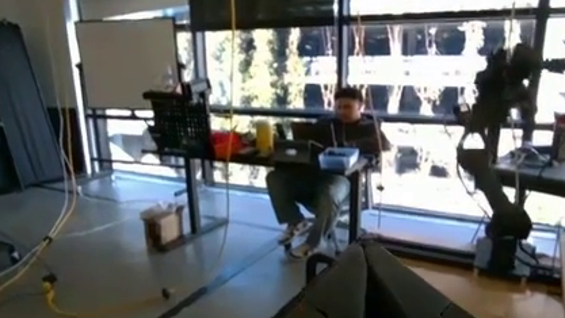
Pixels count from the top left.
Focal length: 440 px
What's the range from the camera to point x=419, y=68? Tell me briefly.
Around 3.22 meters.

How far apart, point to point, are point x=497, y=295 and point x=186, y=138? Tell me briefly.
Straight line: 2.17 meters.

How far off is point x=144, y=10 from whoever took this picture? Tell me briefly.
Looks like 4.44 meters.

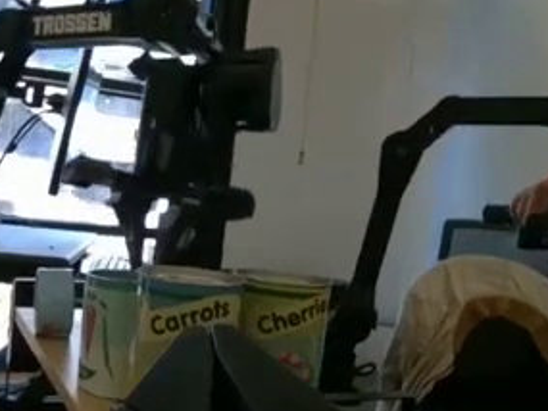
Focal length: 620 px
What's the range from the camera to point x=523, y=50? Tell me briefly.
Around 3.12 meters.

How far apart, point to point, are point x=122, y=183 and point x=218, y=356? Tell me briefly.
Straight line: 0.49 meters.

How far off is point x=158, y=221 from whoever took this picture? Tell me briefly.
Looks like 0.60 meters.

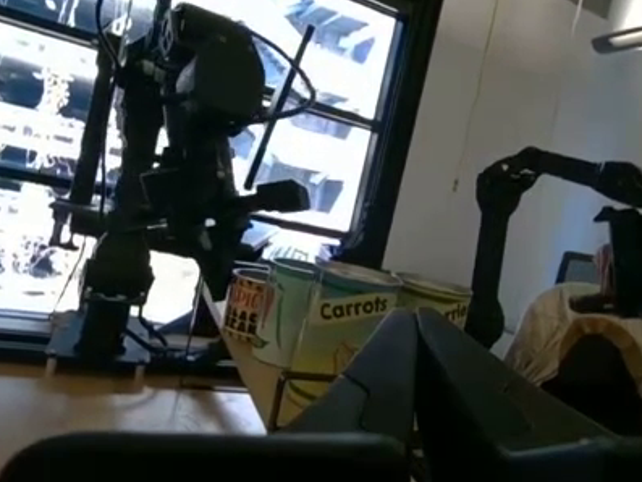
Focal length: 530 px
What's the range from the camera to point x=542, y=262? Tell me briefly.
Around 2.89 meters.

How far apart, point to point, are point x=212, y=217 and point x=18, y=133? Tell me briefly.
Straight line: 2.58 meters.

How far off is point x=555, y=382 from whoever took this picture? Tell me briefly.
Looks like 1.64 meters.

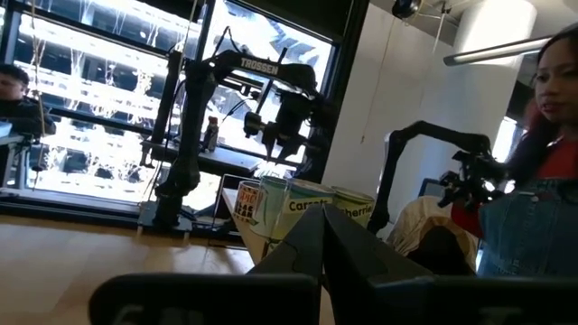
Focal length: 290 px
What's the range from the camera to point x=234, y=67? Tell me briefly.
Around 0.71 meters.

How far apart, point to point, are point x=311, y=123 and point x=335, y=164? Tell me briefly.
Straight line: 2.01 meters.

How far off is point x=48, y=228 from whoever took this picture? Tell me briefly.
Looks like 0.58 meters.

